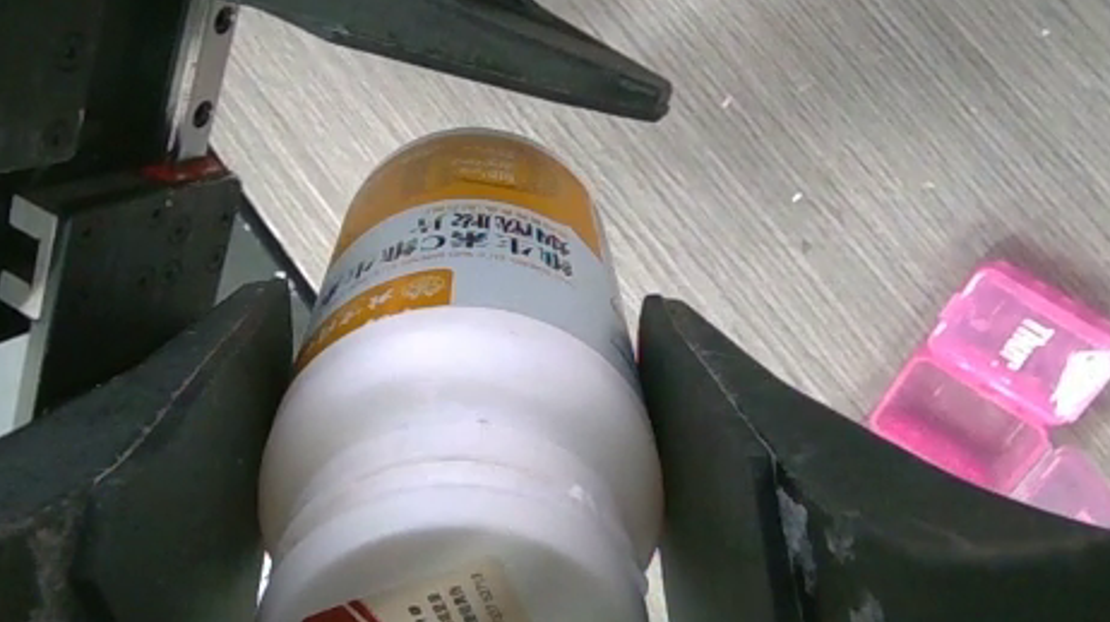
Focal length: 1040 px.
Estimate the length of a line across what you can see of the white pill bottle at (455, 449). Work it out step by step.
Actual size ≈ 4.4 cm
Edge pixels: (268, 444), (655, 455)
Size in the image = √((655 - 268)² + (455 - 444)²) = 387 px
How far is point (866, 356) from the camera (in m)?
0.31
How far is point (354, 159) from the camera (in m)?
0.38
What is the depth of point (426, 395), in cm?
11.4
